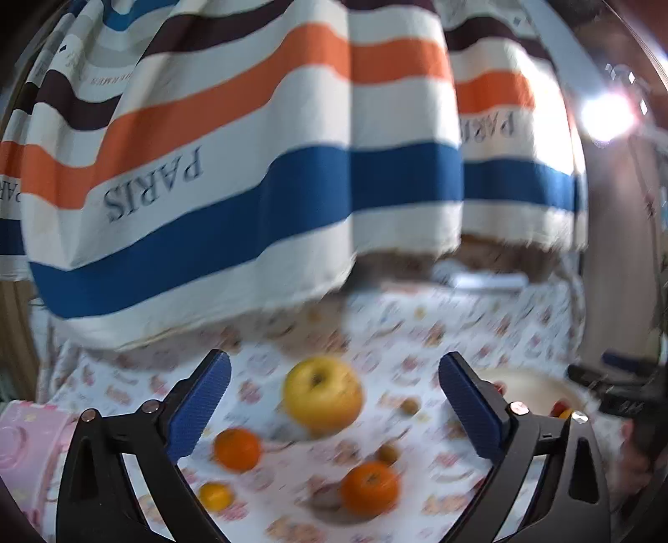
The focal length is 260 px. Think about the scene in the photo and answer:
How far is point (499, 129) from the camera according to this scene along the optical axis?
25.0cm

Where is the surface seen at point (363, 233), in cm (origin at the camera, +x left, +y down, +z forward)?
(-3.0, -4.6, 25.2)

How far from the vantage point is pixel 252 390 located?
0.294 meters

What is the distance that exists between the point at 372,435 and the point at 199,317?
8.87 inches

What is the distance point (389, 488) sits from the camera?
0.147 m

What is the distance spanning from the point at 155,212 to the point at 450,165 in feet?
0.972

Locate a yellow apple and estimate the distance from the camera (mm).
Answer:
(321, 395), 233 mm

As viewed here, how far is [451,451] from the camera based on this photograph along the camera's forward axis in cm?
20.9

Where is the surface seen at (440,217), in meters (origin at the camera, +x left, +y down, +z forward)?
(-0.102, -0.058, 0.223)

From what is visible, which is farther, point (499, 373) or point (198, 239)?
point (499, 373)

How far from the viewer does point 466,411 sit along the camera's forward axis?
0.251 ft

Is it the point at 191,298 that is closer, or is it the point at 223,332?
the point at 191,298

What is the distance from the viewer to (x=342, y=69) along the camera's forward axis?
0.190 meters

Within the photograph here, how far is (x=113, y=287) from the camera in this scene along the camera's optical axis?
0.654 feet

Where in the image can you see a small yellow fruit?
[215,496]

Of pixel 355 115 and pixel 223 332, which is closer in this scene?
pixel 355 115

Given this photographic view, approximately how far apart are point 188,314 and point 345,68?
288mm

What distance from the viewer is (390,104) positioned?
214 millimetres

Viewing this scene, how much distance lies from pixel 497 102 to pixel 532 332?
37.9 cm
